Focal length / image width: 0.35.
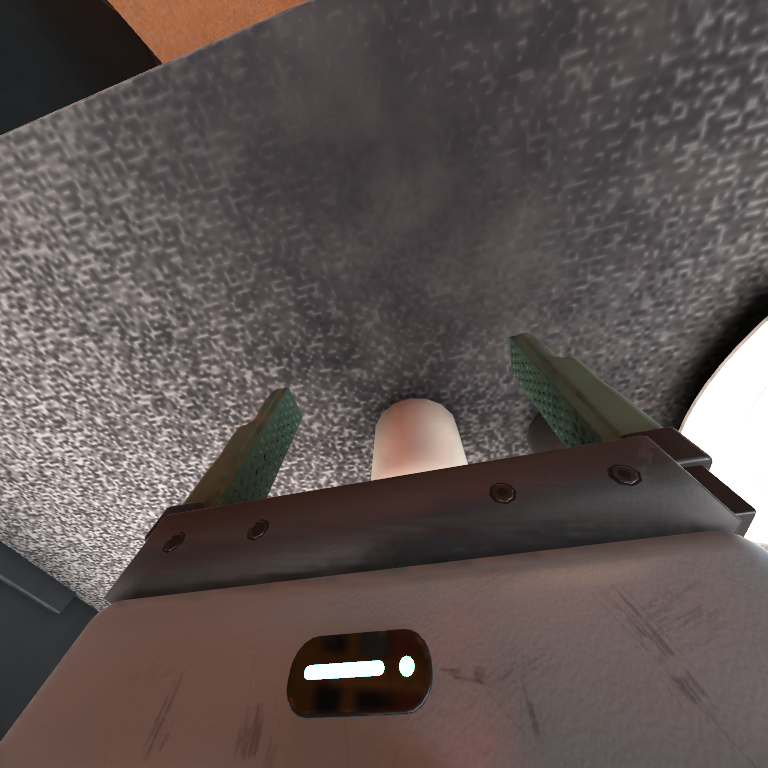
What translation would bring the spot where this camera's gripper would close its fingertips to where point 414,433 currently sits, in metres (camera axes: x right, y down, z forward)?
(0.010, 0.029, 0.010)

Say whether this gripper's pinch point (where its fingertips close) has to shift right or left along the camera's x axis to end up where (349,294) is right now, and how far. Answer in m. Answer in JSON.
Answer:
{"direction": "left", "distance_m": 0.026}

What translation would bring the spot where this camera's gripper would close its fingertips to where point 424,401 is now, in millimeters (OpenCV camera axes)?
(19, 13, 37)

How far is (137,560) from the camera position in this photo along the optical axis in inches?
2.57

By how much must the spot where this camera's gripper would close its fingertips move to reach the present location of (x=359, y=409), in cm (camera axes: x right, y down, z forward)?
(-2.3, 1.9, 5.2)

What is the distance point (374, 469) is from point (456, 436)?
51 millimetres

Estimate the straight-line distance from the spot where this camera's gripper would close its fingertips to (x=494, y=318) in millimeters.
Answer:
68

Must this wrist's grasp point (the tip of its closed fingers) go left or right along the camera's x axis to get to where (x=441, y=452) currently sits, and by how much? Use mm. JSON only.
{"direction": "right", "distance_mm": 22}

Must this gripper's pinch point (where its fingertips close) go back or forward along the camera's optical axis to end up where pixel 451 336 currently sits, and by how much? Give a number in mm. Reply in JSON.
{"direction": "forward", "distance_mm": 24}

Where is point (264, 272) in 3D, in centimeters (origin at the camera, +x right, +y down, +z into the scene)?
(-6.4, -6.0, 16.2)

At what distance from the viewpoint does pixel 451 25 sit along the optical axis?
0.376ft

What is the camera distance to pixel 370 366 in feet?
0.62

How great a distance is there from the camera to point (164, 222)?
0.496ft

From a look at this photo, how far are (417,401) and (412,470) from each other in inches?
2.19

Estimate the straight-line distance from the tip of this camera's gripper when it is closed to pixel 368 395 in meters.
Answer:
0.05

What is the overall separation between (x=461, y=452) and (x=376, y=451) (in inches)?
1.88

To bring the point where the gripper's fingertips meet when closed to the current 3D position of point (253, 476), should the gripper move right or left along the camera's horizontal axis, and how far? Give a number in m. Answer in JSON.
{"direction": "left", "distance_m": 0.055}

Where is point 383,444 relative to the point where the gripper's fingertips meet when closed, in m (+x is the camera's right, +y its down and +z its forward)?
(-0.007, 0.036, 0.016)

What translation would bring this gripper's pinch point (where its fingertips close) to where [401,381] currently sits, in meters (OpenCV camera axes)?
(0.005, 0.000, 0.040)

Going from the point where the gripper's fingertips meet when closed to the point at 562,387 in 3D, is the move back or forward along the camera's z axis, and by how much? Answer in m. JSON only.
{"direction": "back", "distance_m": 0.055}
